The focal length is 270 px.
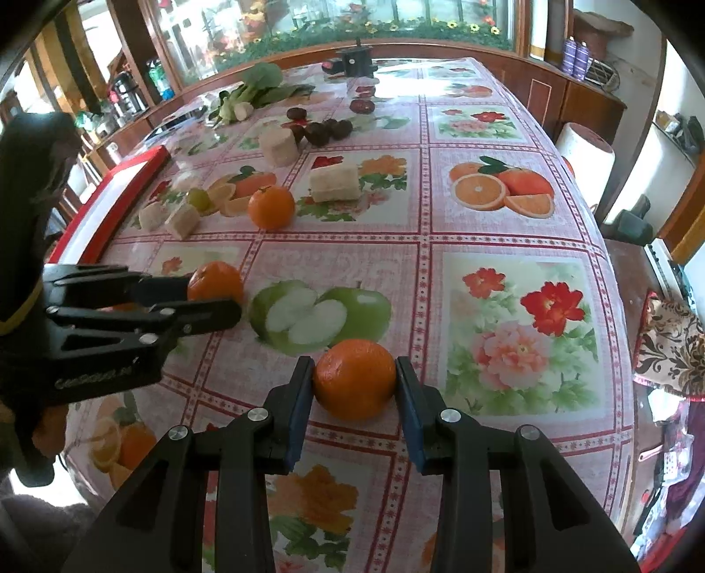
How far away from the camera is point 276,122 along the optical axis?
312mm

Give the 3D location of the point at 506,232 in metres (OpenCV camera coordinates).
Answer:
(0.103, -0.040, 0.154)

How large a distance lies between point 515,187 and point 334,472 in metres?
0.23

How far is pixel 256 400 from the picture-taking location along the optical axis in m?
0.13

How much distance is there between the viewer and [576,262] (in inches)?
5.06

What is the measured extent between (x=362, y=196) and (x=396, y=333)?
0.378ft

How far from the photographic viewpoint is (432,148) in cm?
22.0

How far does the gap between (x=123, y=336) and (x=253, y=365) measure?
0.260ft

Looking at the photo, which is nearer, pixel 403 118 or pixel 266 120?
pixel 403 118

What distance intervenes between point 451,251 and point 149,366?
166 mm

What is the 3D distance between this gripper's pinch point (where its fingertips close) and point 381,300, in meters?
0.04

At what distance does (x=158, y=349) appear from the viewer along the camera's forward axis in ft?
0.27

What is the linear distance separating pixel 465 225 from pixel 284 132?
19.4 cm

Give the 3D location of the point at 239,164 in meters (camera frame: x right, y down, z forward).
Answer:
(-0.126, -0.148, 0.265)

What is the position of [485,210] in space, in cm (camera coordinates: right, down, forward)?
(9.5, -5.9, 16.8)

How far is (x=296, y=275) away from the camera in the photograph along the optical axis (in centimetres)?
17.3

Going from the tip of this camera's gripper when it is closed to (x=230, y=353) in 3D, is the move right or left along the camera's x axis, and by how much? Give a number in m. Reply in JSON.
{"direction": "left", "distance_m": 0.074}

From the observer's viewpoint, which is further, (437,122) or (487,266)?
(437,122)

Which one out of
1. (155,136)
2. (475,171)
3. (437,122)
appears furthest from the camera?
(155,136)

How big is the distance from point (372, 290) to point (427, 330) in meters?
0.04

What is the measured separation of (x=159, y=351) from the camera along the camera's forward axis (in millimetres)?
82

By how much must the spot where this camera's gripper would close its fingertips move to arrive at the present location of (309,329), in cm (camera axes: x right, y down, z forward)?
(-2.5, -1.7, 2.2)

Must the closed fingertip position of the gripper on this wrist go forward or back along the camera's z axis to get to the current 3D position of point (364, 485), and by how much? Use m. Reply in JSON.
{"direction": "back", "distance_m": 0.027}

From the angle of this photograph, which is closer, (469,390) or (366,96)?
(469,390)

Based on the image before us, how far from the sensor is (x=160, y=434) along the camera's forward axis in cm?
12.4

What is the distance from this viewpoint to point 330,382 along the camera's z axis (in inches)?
3.97

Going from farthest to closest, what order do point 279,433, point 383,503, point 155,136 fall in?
point 155,136
point 383,503
point 279,433
